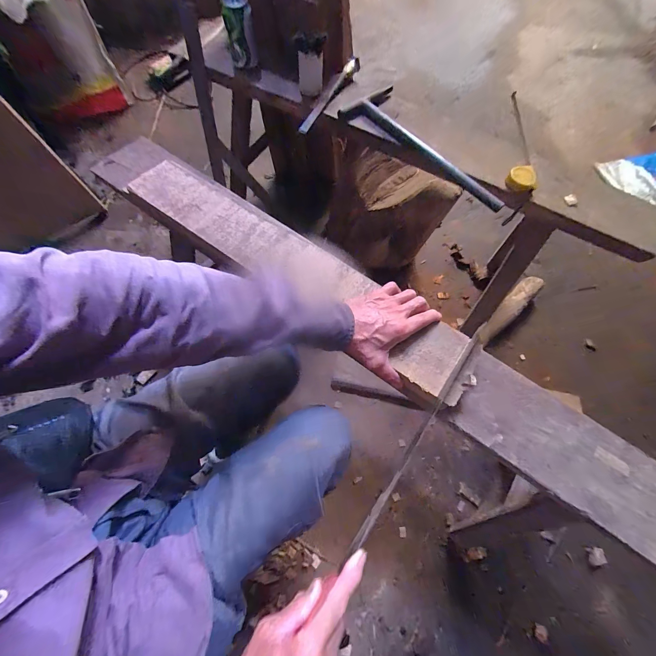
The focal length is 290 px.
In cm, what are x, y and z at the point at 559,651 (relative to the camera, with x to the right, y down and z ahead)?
(56.2, 78.4, 70.4)

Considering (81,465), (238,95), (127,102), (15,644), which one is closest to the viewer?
(15,644)

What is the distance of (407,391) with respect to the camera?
42.4 cm

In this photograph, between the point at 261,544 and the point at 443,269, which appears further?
the point at 443,269

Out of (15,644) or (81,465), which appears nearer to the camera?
(15,644)

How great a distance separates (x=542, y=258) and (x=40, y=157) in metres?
1.693

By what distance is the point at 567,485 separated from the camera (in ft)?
1.295

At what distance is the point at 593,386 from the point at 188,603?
1271 millimetres

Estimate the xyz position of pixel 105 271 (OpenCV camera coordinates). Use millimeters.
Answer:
(-191, -49, 250)

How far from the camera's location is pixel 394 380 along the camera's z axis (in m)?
0.419

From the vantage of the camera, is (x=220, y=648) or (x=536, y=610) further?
(x=536, y=610)

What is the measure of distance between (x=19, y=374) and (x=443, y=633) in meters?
0.969

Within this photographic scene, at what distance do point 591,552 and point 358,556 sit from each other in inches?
35.39

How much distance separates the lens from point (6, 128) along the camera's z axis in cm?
73.7

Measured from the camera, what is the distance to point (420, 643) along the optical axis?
0.675 m

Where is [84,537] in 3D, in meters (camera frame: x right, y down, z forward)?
(-0.233, 0.201, 0.279)

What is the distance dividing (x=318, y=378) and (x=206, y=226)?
0.540 metres

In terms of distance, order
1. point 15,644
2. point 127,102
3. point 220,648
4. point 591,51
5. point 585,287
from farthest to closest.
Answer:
point 591,51 → point 127,102 → point 585,287 → point 220,648 → point 15,644

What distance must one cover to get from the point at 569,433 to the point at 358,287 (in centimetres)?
37.6

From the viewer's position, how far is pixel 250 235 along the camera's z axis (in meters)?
0.490

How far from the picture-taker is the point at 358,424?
2.889 feet

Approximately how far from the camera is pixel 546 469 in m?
0.401

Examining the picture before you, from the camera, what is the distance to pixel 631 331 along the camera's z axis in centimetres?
101.3
